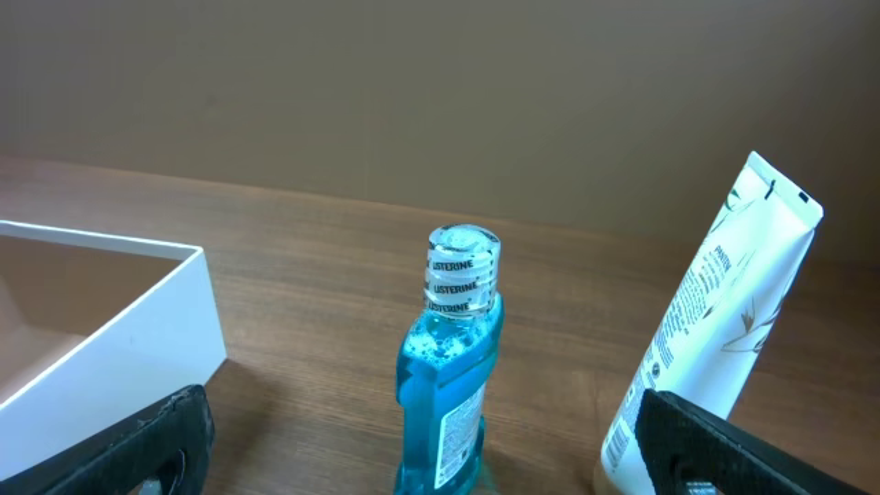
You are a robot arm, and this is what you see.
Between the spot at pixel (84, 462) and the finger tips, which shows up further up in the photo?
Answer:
the finger tips
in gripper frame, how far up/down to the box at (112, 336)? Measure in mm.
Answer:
down 71 mm
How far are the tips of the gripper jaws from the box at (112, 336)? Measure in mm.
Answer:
224 mm
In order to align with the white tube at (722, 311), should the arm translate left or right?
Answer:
right
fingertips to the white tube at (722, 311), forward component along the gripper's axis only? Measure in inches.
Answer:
3.4 in
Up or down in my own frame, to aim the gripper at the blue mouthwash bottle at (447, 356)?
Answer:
down
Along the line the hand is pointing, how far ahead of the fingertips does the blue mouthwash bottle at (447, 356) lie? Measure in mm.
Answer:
78 mm
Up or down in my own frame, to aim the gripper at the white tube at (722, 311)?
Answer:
down
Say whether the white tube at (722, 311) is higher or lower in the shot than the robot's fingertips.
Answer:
higher
